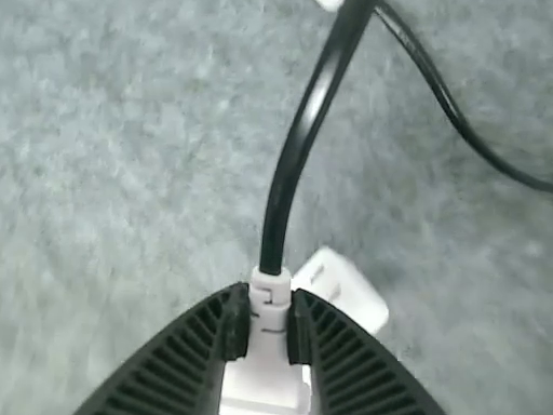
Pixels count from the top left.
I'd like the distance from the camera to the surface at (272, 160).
0.190 meters
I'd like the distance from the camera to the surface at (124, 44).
0.190 meters
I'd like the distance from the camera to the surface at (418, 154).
0.188 meters
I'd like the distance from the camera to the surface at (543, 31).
0.184 meters
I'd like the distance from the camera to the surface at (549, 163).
0.186 meters
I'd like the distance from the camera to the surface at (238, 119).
0.190 meters
